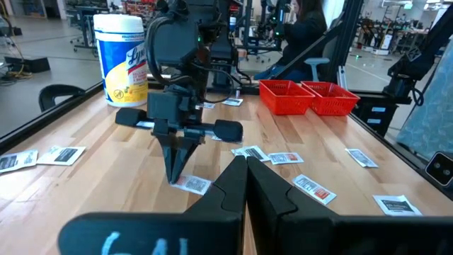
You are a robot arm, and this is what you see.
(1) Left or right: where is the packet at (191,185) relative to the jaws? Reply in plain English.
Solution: From the hand's current position, the packet at (191,185) is to the left.
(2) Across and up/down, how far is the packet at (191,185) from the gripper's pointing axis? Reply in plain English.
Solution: The alignment correction needed for the packet at (191,185) in the gripper's frame is 2.6 inches to the left and 5.5 inches down.
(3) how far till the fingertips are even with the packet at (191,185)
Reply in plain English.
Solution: Along where the gripper points, the separation between its tips and the packet at (191,185) is 7.9 inches.
